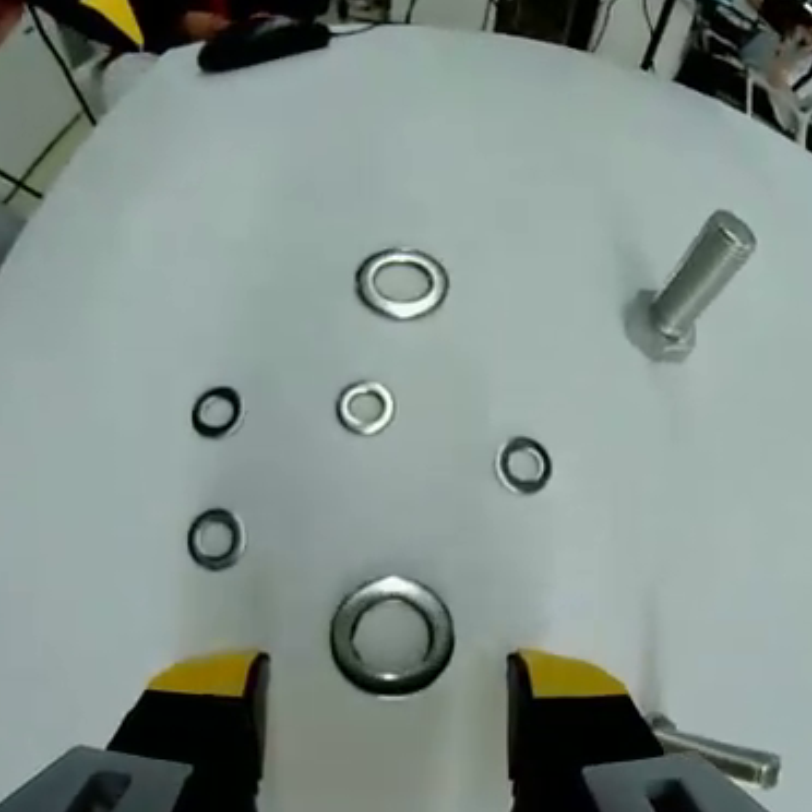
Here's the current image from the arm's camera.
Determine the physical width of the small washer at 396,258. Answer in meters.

0.036 m

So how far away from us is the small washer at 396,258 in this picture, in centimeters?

17.5 cm

